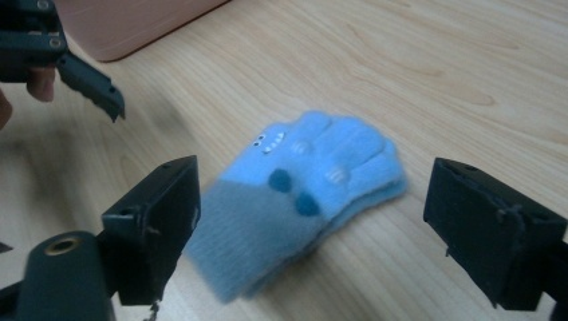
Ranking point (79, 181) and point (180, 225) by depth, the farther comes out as point (79, 181).
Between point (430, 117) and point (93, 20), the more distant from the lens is point (93, 20).
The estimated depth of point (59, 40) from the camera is 15.9 cm.
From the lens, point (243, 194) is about 15.9 cm away.
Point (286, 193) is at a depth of 15.6 cm.
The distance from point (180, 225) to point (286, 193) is 8.0 cm.
